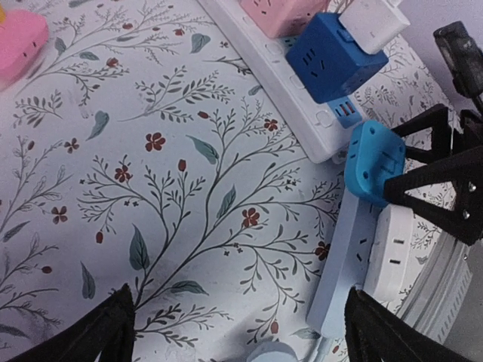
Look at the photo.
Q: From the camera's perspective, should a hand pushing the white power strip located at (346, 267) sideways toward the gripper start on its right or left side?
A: right
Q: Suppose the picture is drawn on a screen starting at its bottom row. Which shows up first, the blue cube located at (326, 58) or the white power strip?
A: the white power strip
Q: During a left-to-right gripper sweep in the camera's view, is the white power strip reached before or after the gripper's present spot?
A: after
